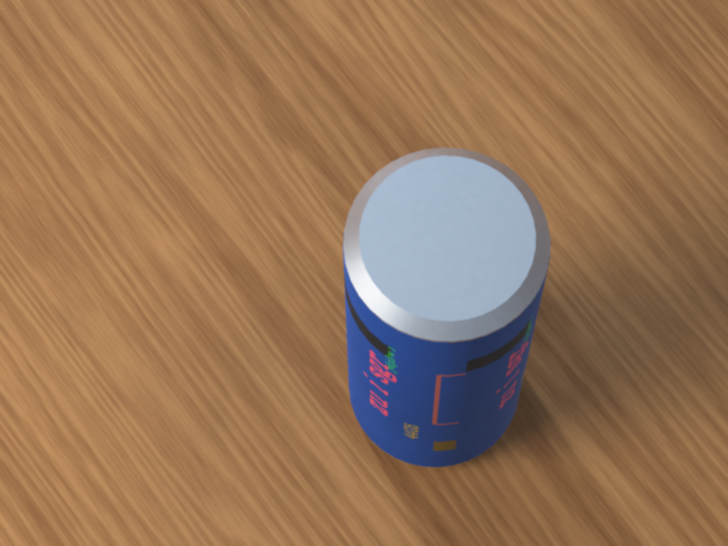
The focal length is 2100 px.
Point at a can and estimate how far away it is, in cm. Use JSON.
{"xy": [441, 302], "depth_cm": 52.6}
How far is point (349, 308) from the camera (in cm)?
56.0
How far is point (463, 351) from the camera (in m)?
0.535
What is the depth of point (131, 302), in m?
0.668
